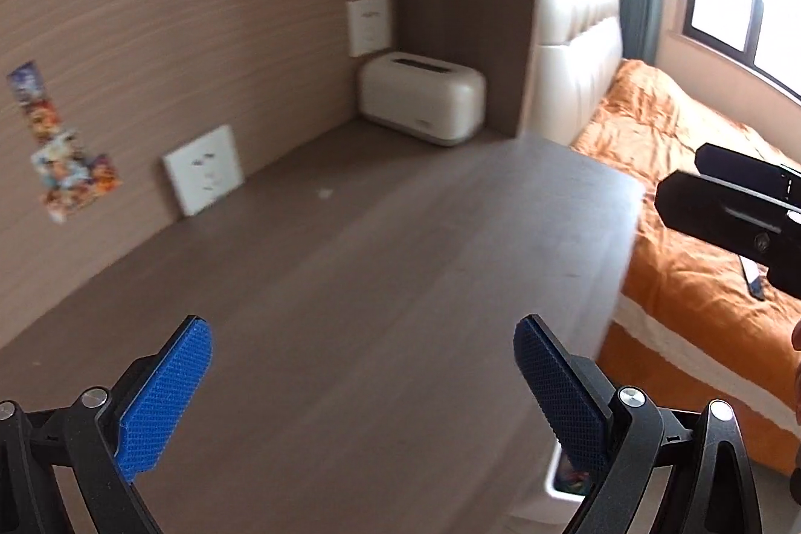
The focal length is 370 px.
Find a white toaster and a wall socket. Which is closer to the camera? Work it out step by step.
White toaster: pixel (434, 99), depth ≈ 45.5 cm
Wall socket: pixel (205, 168), depth ≈ 39.8 cm
Depths: 39.8 < 45.5
Closer to the camera: wall socket
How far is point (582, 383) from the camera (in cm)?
6.9
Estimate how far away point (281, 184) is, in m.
0.45
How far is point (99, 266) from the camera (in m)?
0.34
